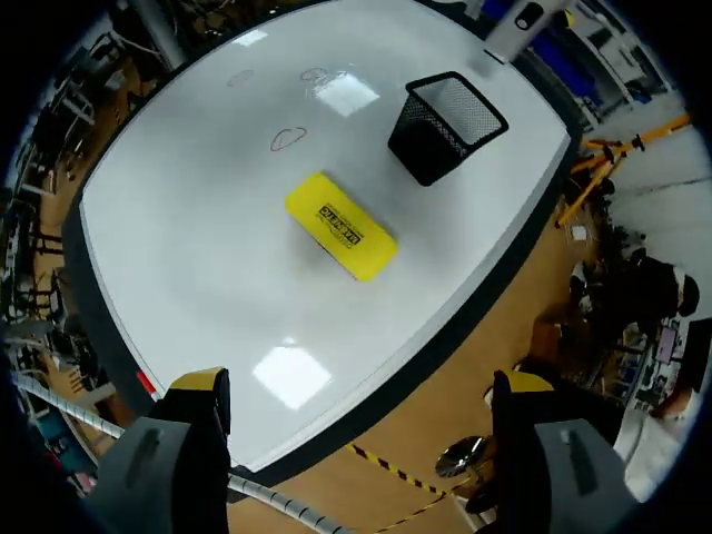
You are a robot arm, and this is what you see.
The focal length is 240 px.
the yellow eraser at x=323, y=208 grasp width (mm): 49
